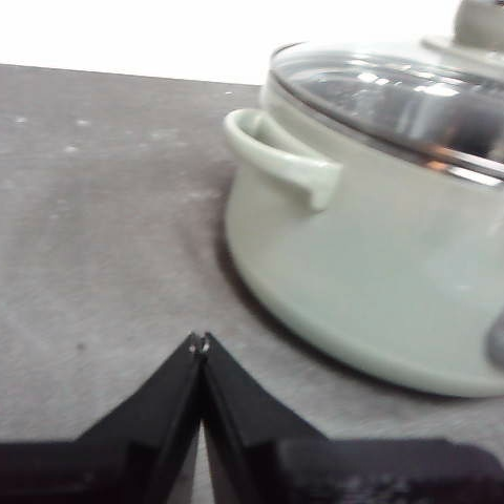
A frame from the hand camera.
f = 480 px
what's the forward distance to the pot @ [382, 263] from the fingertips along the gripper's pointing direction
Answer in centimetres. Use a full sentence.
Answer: Ignoring sideways offset, the pot @ [382, 263] is ahead of the fingertips along the tool axis by 9.5 cm.
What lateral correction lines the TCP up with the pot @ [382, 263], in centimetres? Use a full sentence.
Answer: Compared with the fingertips, the pot @ [382, 263] sits off to the side by 8.6 cm to the right.
